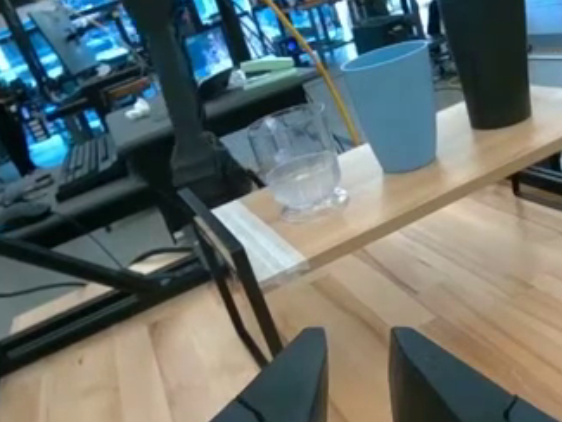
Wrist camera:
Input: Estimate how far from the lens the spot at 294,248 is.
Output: Approximately 0.449 meters
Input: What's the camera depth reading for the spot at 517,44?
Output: Approximately 0.517 meters
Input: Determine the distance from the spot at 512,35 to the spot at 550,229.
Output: Approximately 0.236 meters
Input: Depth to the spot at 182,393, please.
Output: Approximately 0.577 meters
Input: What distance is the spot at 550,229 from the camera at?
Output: Approximately 0.626 meters
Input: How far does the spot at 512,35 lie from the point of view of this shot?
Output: Approximately 0.511 meters
